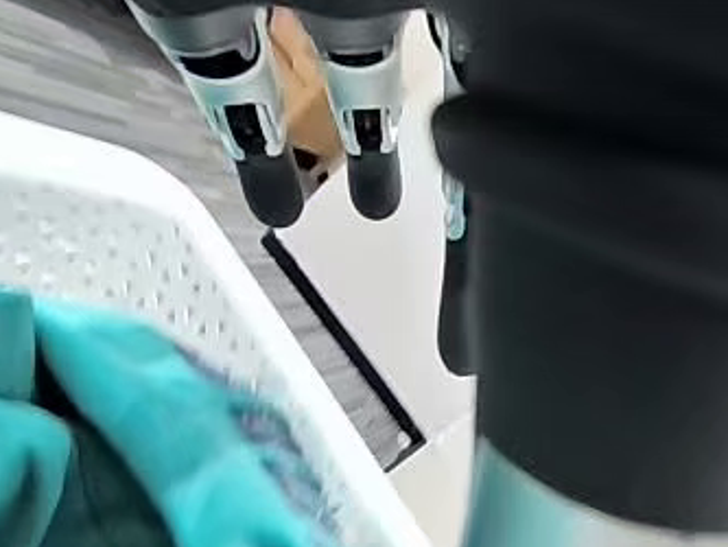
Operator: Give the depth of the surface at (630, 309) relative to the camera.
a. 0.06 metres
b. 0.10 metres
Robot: a
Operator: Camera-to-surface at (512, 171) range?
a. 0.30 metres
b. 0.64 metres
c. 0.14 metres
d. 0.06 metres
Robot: d
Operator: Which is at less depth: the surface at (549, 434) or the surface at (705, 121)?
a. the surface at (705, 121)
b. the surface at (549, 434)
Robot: a
